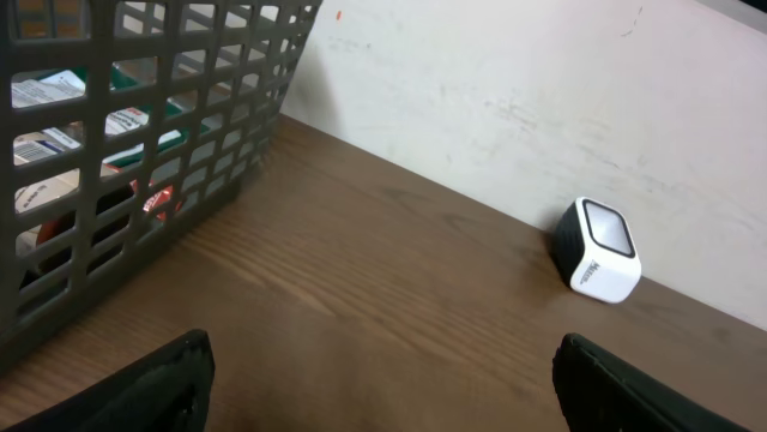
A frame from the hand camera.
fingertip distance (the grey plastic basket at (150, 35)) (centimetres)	15.6
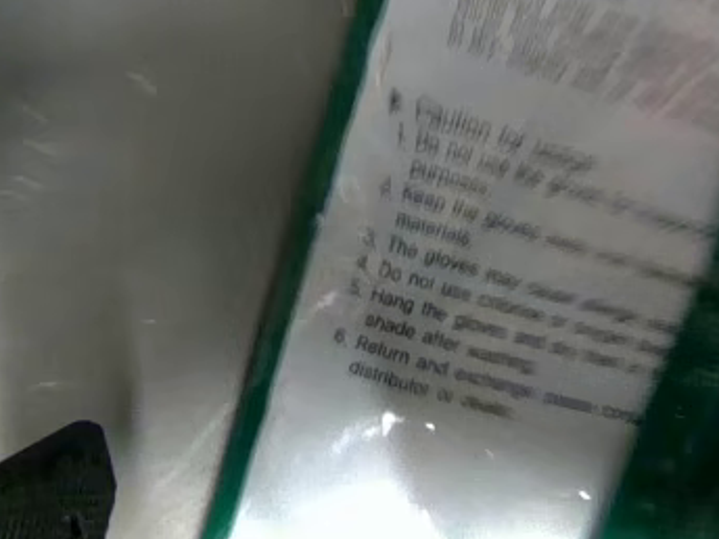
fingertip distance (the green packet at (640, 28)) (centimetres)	6.9
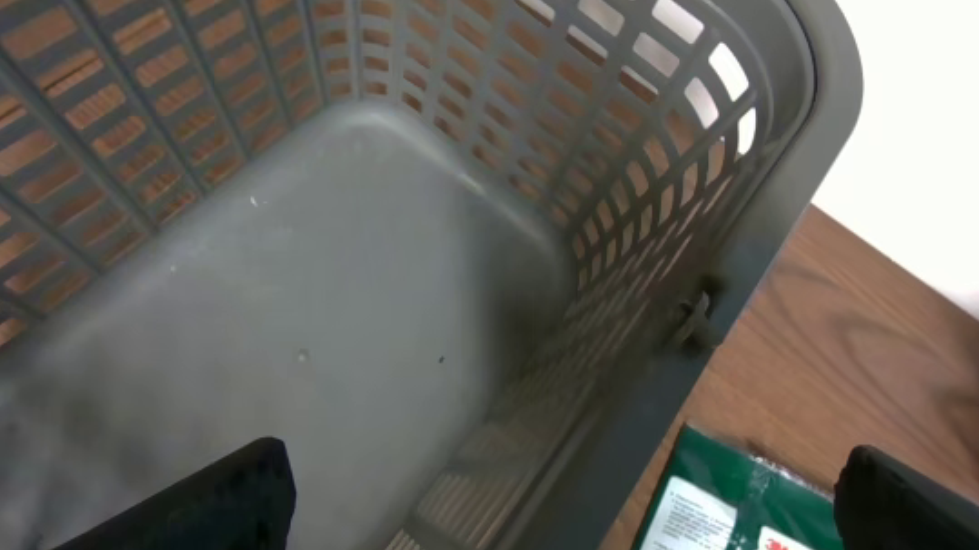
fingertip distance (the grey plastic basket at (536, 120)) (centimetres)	31.3
